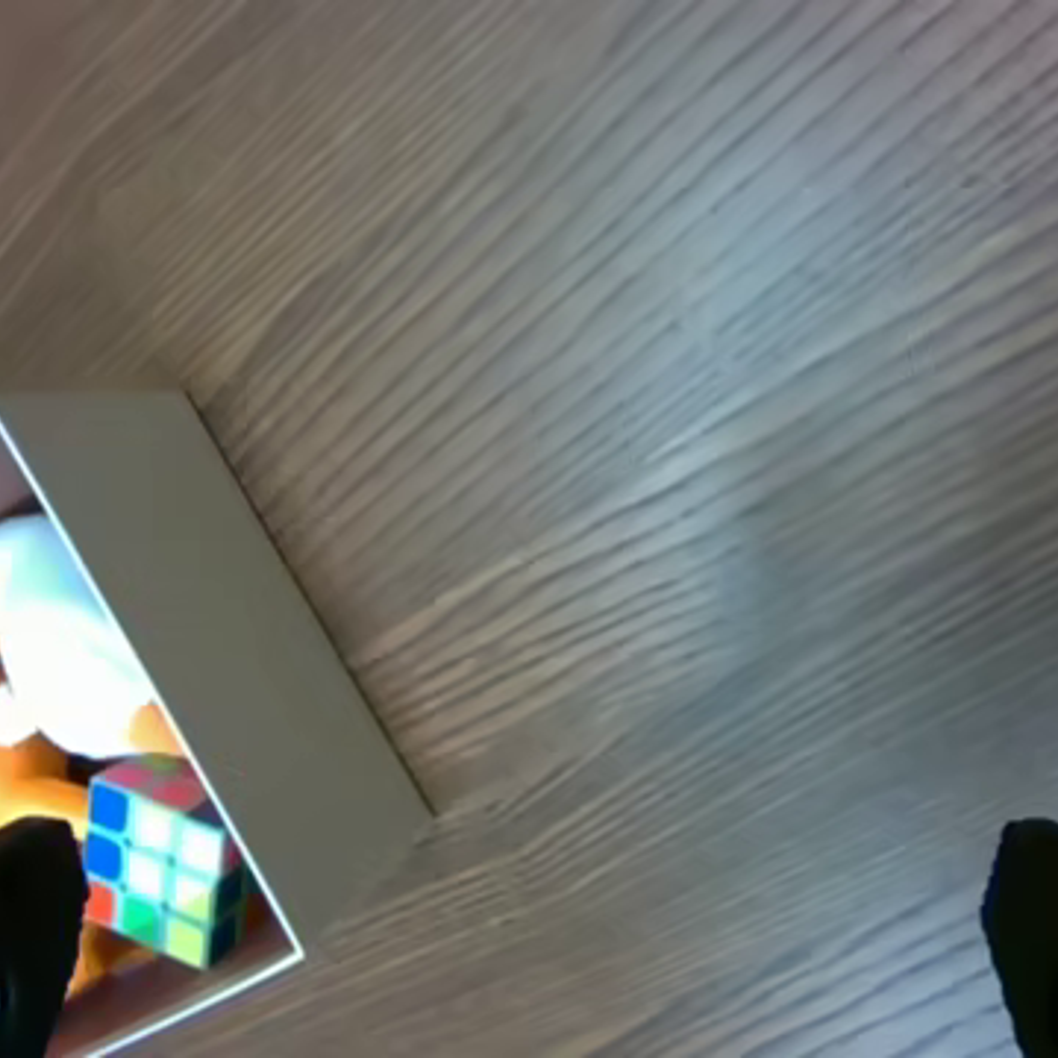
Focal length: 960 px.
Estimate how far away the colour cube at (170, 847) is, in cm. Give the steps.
Real size: about 6.7 cm
Endpoints: (170, 759), (170, 956)
Size in the image = 956 - 759 = 197 px
Distance from the camera = focal length * real size / size in the image = 960 * 6.7 / 197 = 32.6 cm
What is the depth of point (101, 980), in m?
0.369
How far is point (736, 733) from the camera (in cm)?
31.1
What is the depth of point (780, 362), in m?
0.290
